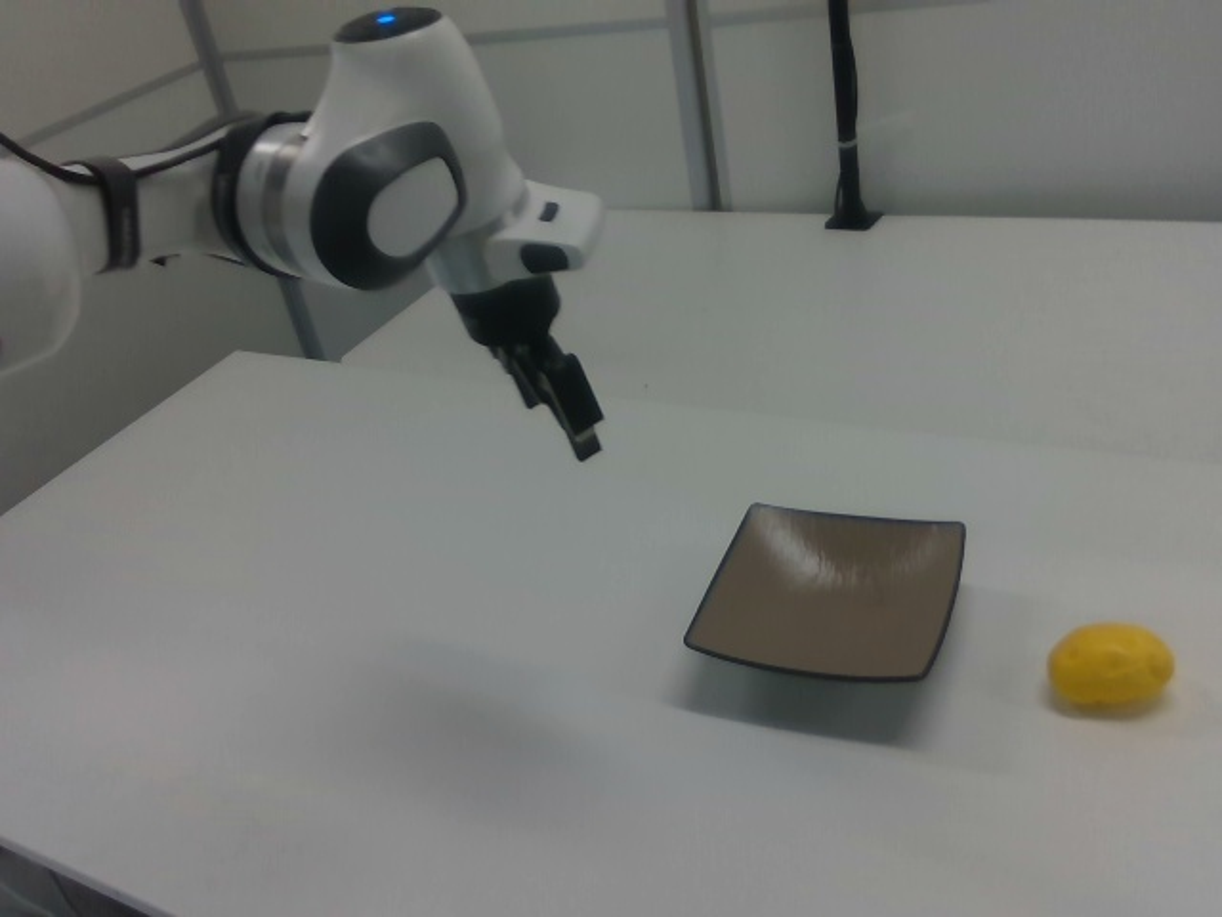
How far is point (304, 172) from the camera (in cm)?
67.7
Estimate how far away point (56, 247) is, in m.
0.547
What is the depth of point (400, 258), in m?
0.701
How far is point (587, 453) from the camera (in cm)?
89.4
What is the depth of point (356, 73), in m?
0.692
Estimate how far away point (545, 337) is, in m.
0.844
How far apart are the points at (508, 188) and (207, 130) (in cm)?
19.7
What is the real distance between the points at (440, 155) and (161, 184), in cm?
17.0
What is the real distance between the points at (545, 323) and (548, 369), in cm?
3.7
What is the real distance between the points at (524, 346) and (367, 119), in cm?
21.8
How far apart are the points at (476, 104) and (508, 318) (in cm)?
15.5
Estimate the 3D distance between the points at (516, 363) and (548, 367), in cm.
4.7
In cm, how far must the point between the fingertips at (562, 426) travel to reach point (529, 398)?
4.5
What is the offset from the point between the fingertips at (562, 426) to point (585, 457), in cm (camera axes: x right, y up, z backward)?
2.0, -2.5, 4.5
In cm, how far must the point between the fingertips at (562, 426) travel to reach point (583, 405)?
7.3
